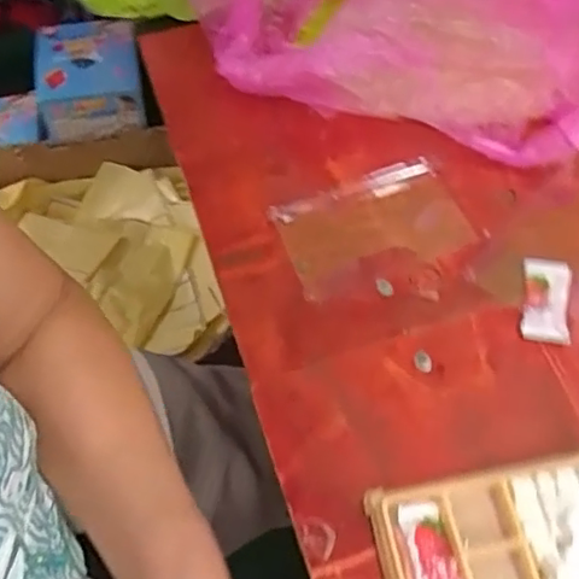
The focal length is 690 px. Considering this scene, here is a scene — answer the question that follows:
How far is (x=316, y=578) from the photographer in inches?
14.93

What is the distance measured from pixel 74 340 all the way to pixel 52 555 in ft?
0.333

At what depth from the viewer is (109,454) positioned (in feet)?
1.088

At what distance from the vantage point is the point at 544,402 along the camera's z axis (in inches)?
16.60

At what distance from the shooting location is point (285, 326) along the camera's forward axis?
1.468ft

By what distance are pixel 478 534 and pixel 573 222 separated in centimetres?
23.4

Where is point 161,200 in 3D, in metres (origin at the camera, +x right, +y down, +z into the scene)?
(-0.206, -0.143, 1.098)

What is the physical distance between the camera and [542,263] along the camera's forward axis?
1.533 ft

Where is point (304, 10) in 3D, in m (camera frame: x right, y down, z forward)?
(0.013, -0.248, 0.593)

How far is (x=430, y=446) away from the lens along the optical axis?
0.411 m

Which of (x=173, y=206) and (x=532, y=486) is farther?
(x=173, y=206)

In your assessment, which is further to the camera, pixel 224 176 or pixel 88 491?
pixel 224 176

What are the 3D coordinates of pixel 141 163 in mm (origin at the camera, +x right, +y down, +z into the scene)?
(-239, -205, 1103)

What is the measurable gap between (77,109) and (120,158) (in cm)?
11.0

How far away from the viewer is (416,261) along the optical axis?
47.9cm

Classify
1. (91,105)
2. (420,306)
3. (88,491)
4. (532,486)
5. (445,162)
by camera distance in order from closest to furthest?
(88,491)
(532,486)
(420,306)
(445,162)
(91,105)

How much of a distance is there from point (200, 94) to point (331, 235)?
17.9 centimetres

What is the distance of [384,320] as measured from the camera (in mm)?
456

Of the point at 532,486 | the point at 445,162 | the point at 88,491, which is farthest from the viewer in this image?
the point at 445,162

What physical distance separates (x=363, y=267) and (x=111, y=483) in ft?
0.736

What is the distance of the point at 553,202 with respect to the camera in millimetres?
501

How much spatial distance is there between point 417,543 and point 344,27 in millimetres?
359

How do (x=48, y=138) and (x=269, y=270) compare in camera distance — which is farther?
(x=48, y=138)
